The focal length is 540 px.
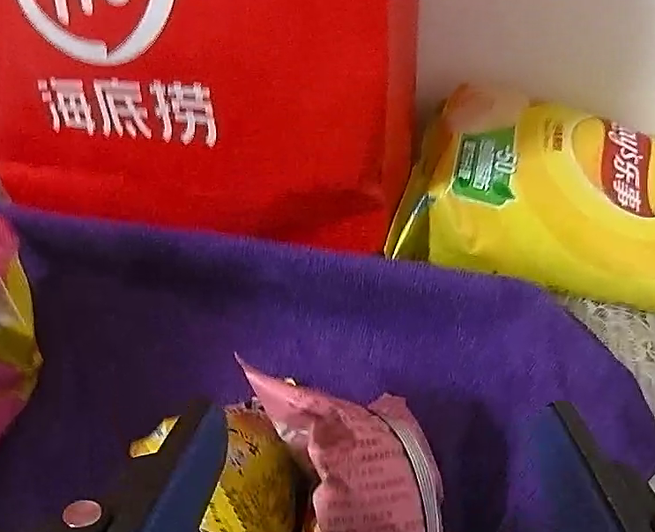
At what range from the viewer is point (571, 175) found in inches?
9.00

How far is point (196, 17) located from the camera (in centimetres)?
16.7

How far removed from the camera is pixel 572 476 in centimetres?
8.3

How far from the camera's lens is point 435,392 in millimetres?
203

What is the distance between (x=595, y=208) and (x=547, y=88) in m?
0.090

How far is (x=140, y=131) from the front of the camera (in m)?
0.214

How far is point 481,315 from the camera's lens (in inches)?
8.01

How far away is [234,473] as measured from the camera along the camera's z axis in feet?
0.453

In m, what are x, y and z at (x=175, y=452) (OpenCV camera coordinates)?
(-0.027, 0.033, 0.090)

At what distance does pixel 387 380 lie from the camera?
21.0cm

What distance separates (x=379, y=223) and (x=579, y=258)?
8.8 centimetres

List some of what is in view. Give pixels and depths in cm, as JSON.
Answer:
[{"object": "purple towel", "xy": [284, 302], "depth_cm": 22.9}, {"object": "small yellow packet", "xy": [248, 505], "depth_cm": 13.7}, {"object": "crumpled pink packet", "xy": [372, 495], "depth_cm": 13.4}]

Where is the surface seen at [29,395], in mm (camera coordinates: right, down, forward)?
(-133, 56, 210)

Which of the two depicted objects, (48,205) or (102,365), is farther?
(48,205)

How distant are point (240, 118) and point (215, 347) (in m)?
0.096

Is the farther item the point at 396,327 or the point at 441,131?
the point at 441,131

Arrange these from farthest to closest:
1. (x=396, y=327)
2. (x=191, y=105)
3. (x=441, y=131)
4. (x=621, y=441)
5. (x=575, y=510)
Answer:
(x=441, y=131) > (x=396, y=327) > (x=191, y=105) > (x=621, y=441) > (x=575, y=510)
